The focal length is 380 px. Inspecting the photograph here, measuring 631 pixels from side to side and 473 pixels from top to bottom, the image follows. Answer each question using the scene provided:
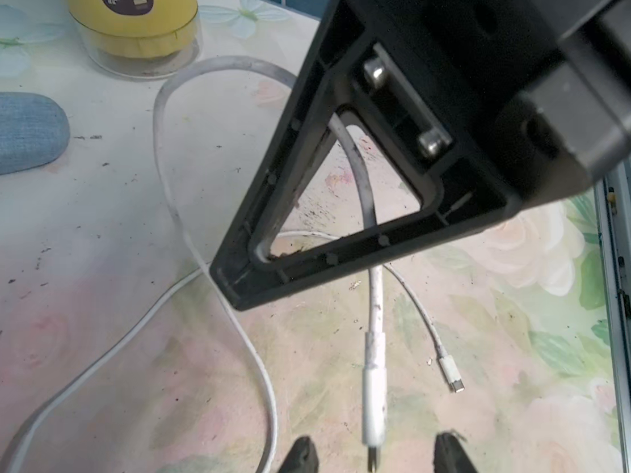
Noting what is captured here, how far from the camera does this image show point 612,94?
60 mm

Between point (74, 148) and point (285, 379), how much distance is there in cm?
25.2

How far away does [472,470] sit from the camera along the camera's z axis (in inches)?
3.00

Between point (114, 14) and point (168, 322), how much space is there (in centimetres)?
24.1

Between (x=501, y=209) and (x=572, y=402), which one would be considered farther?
(x=572, y=402)

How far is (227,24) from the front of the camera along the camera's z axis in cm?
45.1

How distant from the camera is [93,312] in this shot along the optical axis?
28.0 centimetres

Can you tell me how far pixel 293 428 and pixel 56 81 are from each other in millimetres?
356

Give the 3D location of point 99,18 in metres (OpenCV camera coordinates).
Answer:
(-0.174, -0.170, 0.343)

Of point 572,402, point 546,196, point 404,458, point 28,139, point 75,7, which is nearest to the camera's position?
point 546,196

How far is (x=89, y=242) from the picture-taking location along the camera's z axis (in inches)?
12.02

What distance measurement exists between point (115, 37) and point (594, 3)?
1.279 feet

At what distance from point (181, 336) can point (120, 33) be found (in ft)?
0.815

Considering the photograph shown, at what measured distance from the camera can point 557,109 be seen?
62 mm

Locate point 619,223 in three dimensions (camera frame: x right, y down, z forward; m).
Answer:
(0.311, -0.012, 0.346)

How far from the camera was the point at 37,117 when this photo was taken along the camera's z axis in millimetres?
323

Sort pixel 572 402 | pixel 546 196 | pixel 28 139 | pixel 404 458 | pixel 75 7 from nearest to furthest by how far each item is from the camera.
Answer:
pixel 546 196
pixel 404 458
pixel 572 402
pixel 28 139
pixel 75 7

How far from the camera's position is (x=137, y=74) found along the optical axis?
0.386 meters

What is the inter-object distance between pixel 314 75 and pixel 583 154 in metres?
0.069

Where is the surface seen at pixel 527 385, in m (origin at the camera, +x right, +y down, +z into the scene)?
(0.159, 0.105, 0.267)

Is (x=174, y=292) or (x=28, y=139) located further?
(x=28, y=139)

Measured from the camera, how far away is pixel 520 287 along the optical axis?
0.307 meters

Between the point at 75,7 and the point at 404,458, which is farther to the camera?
the point at 75,7
